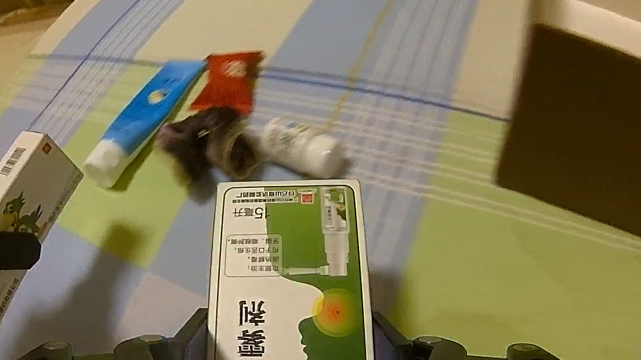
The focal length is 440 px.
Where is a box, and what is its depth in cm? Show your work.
Location: (291, 334)
Edge pixels: (209, 309), (370, 309)
Apparent size = 370 - 209 = 161 px
Actual size ≈ 4.9 cm
Distance = focal length × actual size / apparent size = 440 × 4.9 / 161 = 13.4 cm
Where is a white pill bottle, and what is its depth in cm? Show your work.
Location: (294, 146)
Edge pixels: (262, 132), (344, 165)
Apparent size = √((344 - 262)² + (165 - 132)²) = 88 px
Actual size ≈ 5.4 cm
Distance = focal length × actual size / apparent size = 440 × 5.4 / 88 = 27.0 cm
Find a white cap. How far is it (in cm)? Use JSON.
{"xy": [108, 162], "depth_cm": 28.3}
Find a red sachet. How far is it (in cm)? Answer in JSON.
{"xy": [230, 86], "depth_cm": 31.0}
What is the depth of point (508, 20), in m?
0.31
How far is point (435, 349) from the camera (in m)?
0.09
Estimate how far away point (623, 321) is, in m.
0.18
